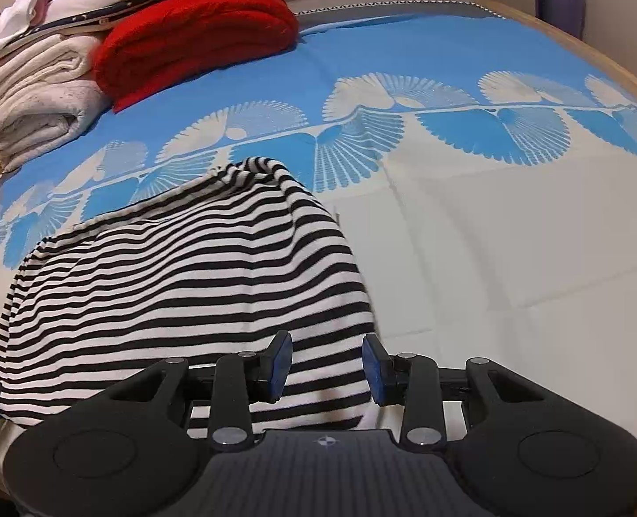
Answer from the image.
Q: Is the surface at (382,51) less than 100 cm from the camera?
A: yes
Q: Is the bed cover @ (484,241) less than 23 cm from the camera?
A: no
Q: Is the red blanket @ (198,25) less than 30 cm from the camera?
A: no
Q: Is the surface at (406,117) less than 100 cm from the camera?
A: yes
